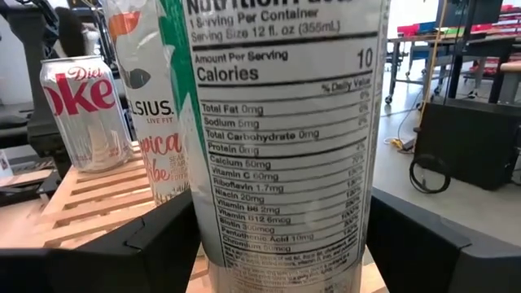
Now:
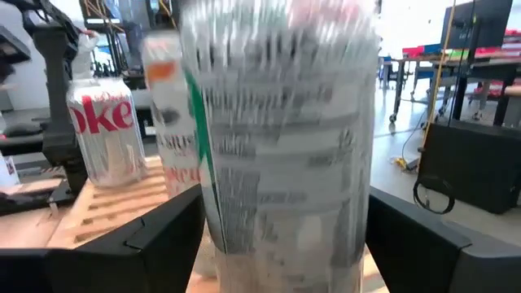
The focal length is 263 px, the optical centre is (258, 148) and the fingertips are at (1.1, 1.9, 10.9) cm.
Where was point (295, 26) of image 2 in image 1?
out of view
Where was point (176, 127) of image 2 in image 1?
[145, 89]
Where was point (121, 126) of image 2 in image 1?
[102, 106]
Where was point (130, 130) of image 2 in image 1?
[112, 110]
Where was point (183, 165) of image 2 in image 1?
[158, 133]
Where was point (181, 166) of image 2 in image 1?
[155, 135]
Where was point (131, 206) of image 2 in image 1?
[115, 190]
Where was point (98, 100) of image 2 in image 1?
[73, 77]
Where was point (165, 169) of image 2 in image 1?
[140, 141]
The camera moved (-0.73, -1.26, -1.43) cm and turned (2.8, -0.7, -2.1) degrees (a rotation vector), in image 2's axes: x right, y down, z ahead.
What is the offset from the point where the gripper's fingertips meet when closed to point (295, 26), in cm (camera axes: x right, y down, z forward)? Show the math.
In image 1: out of view, so can't triangulate
Depth by eye: about 5.5 cm
Right of the camera = (x - centre x) * depth / focal length = (295 - 258) * 5.5 / 263 = 0.8 cm
Down from the camera = (y - centre y) * depth / focal length = (26 - 148) * 5.5 / 263 = -2.6 cm
Offset = (right, down, depth) - fingertips = (0.8, -2.6, 5.5) - (1.1, 1.9, 10.9) = (-0.3, -4.5, -5.4) cm
Would closing now pinch that exact spot? no
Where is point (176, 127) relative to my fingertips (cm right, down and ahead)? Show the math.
In image 1: (145, 89)
Lens distortion: small
Corrected for the turn = (145, 89) rotated by (-2.8, 0.7, 2.1) degrees = (152, 99)
Parallax in y = 99 - 127 = -28 px
Pixels from centre = 99 - 148 = -49 px
Depth = (focal length * move down - pixels from centre * move ahead) / parallax = (263 * (-1.26) - (-49) * (-1.43)) / (-28) = (-331.38 - 70.07) / (-28) = -401.45 / (-28) = 14.3 cm
Right of the camera = (x - centre x) * depth / focal length = (176 - 258) * 14.3 / 263 = -4.5 cm
Down from the camera = (y - centre y) * depth / focal length = (127 - 148) * 14.3 / 263 = -1.1 cm
Offset = (right, down, depth) - fingertips = (-4.5, -1.1, 14.3) - (1.1, 1.9, 10.9) = (-5.6, -3.0, 3.4) cm
Would closing now pinch that exact spot? no
